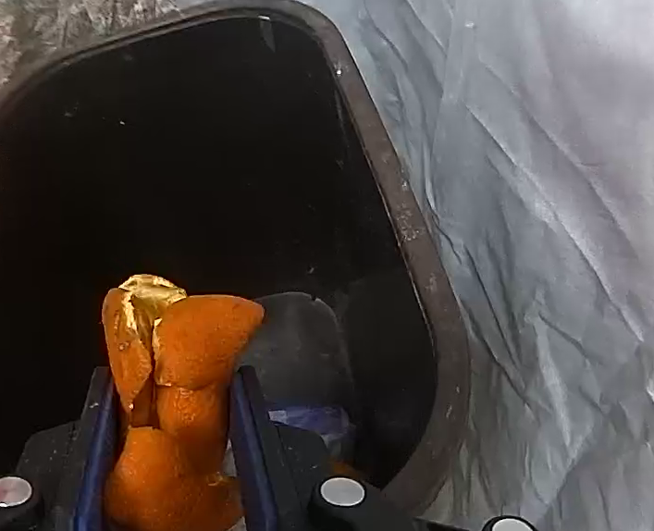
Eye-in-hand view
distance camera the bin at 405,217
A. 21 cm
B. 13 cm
A
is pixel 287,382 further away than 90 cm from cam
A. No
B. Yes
A
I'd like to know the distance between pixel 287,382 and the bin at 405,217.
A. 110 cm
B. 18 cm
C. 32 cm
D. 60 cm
C
